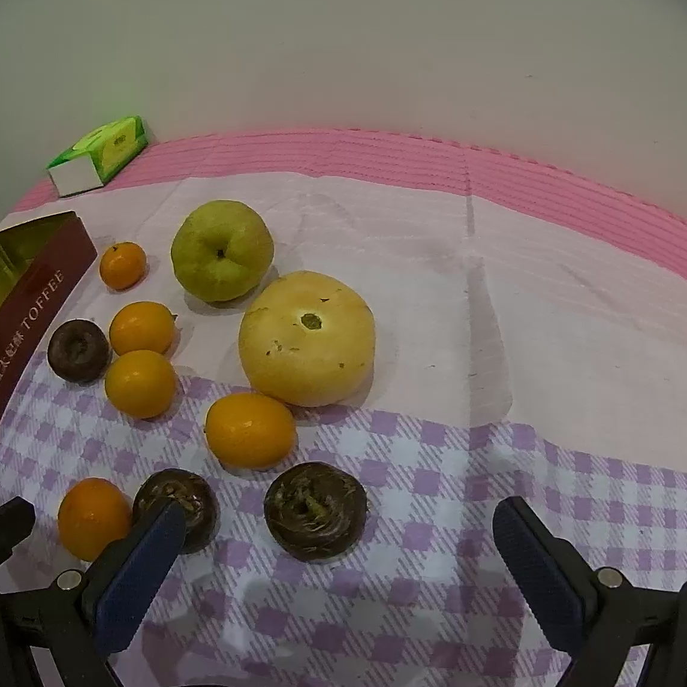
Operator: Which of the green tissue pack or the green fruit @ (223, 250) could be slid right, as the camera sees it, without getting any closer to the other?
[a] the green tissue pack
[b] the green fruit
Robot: b
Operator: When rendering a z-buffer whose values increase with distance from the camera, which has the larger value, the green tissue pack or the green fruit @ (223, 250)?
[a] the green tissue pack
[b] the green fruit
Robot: a
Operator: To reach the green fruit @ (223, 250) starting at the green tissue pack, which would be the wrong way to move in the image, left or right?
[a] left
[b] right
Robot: a
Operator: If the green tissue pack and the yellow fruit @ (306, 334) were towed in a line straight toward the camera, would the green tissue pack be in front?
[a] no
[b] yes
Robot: a
